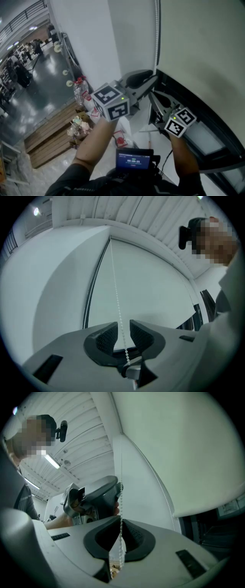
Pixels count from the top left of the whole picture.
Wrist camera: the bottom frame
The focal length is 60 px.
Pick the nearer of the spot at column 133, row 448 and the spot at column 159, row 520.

It looks like the spot at column 159, row 520 is nearer.

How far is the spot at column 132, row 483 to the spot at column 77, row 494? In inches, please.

Around 9.0 in, point to point.

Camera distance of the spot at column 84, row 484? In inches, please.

About 79.9 in from the camera.

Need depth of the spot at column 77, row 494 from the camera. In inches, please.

5.0 in.

